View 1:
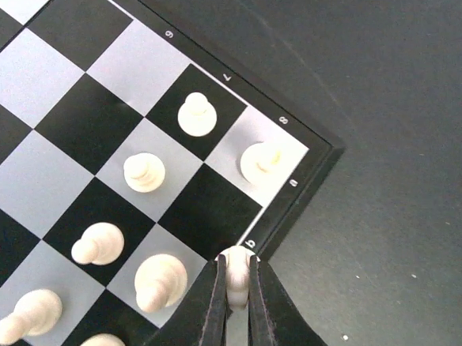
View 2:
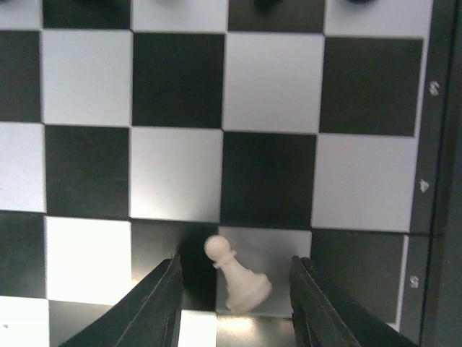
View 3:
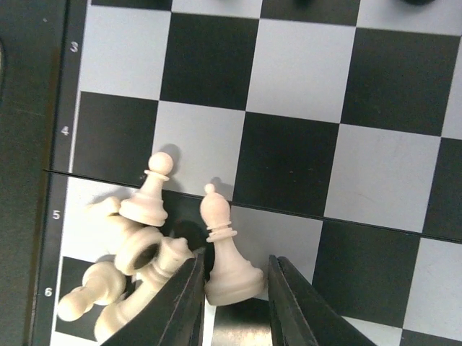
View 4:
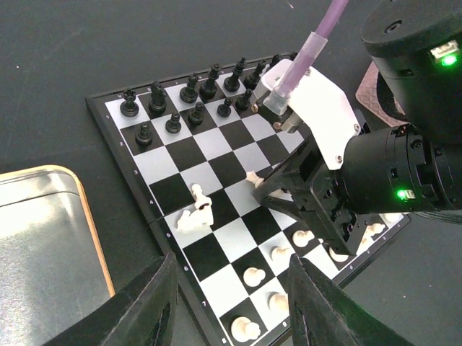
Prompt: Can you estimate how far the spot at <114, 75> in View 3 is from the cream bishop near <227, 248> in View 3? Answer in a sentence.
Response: The distance separating the cream bishop near <227, 248> in View 3 and the spot at <114, 75> in View 3 is roughly 75 millimeters.

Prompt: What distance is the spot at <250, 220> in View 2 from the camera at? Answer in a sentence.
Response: The estimated depth of the spot at <250, 220> in View 2 from the camera is 97 millimeters.

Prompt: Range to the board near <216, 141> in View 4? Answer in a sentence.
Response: Relative to the camera, the board near <216, 141> in View 4 sits at a depth of 297 millimeters.

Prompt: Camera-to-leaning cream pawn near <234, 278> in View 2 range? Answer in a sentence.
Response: The leaning cream pawn near <234, 278> in View 2 lies at roughly 89 millimeters from the camera.

